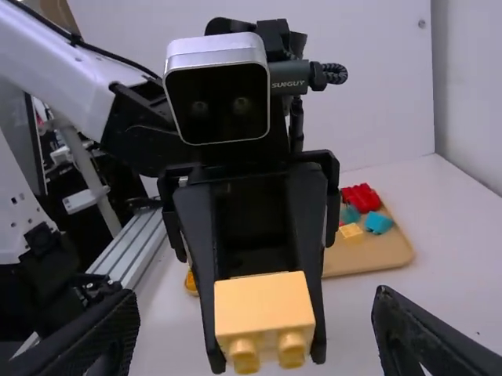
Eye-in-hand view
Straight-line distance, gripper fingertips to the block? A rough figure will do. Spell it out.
Six millimetres.
